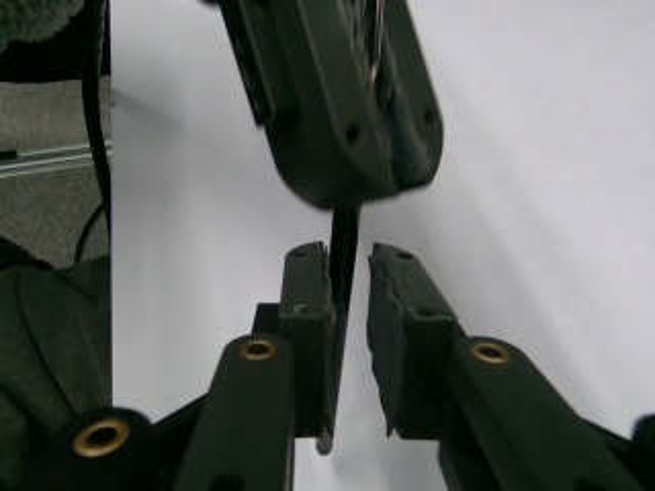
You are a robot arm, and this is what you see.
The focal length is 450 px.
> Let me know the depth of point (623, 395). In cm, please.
17.5 centimeters
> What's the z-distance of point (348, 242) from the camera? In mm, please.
107 millimeters
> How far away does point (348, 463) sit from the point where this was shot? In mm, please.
156 millimeters
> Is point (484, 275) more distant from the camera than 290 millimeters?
No
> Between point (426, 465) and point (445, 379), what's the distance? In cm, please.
9.7 centimeters
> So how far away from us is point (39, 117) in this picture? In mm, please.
1079 millimeters
